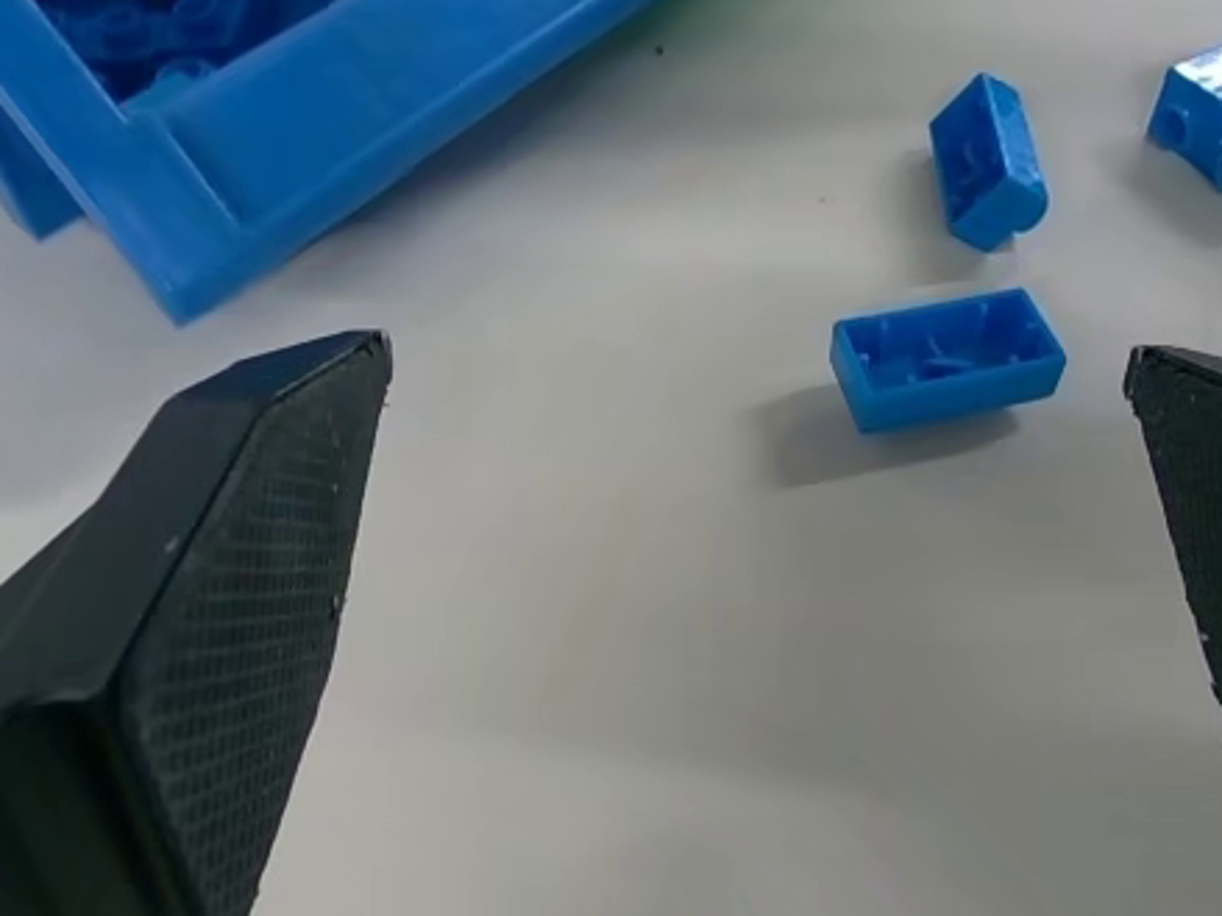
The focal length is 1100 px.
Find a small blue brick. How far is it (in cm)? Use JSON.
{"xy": [967, 357], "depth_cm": 17.3}
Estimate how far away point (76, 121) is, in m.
0.17
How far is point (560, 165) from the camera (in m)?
0.22
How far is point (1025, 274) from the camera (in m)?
0.20
